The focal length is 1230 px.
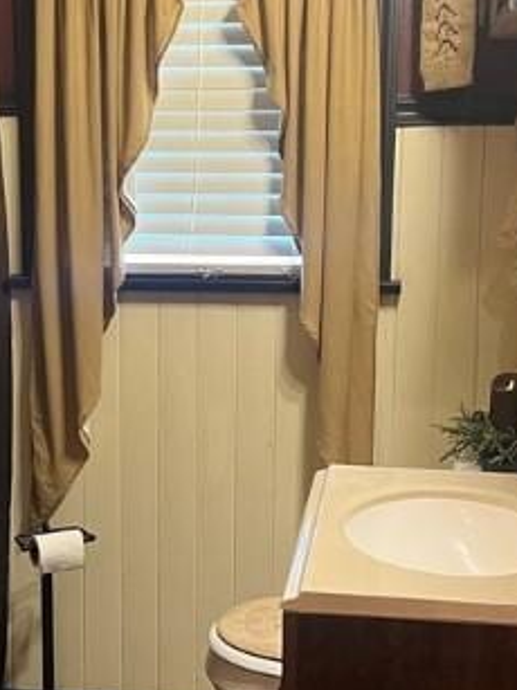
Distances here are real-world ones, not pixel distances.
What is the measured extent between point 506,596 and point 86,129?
165 cm

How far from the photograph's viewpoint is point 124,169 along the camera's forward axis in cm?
286

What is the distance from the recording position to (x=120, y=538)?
304 centimetres

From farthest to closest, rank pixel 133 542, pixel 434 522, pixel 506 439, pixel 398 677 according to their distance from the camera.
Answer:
pixel 133 542
pixel 506 439
pixel 434 522
pixel 398 677

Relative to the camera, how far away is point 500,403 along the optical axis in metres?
2.54

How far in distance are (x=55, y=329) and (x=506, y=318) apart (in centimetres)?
106

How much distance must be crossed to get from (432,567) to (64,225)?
1323 millimetres

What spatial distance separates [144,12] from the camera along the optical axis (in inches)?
110

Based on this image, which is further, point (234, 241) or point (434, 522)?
point (234, 241)

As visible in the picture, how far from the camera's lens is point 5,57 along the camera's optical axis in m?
2.92

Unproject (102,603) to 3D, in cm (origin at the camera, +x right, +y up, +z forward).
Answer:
(-39, -65, 307)

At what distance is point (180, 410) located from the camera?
298 cm

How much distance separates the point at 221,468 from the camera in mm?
2992

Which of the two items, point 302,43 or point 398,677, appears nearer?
point 398,677

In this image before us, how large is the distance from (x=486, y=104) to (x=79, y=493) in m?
1.34

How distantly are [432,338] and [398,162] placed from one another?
1.36ft

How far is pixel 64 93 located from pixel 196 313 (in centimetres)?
60

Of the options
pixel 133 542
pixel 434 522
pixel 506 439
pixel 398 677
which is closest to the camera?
pixel 398 677

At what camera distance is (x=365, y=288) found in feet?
9.22

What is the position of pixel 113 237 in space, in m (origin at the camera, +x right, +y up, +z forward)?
(-0.34, 0.25, 2.89)

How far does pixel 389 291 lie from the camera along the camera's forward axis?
9.43 ft

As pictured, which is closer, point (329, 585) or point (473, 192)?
point (329, 585)

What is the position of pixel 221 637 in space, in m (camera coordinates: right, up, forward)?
(-0.07, -0.58, 2.43)
